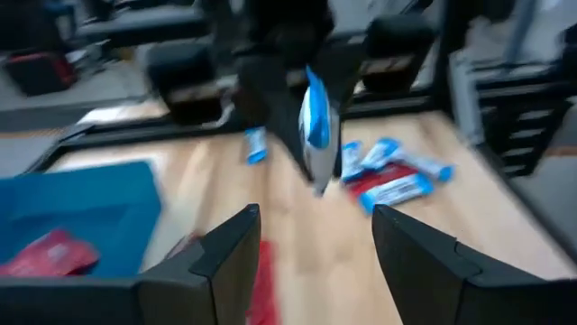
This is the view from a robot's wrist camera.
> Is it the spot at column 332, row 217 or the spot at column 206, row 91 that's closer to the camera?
The spot at column 206, row 91
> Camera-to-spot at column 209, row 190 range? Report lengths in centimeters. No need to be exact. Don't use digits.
Forty-three centimetres
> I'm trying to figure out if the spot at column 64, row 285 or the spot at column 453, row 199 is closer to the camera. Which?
The spot at column 64, row 285
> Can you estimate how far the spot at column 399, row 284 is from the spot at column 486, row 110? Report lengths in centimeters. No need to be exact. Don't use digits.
Fifty-six centimetres
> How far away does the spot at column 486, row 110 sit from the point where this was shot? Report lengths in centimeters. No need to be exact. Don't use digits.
Fifty-three centimetres
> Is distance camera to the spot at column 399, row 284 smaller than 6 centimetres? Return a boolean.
False
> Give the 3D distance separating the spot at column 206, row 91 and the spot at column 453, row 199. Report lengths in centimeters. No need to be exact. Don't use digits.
Thirty-three centimetres
